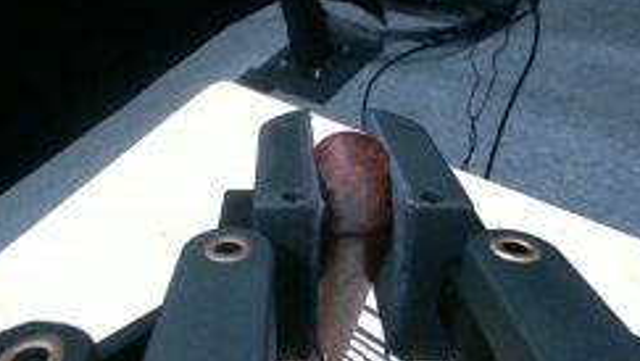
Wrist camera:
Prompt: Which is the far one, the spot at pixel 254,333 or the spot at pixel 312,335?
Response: the spot at pixel 312,335

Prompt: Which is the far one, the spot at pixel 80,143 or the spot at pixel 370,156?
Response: the spot at pixel 80,143

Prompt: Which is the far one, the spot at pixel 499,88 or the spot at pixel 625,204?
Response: the spot at pixel 499,88

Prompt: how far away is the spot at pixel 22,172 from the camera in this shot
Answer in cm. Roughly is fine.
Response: 133cm

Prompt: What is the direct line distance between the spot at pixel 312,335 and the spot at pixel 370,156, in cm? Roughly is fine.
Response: 3cm

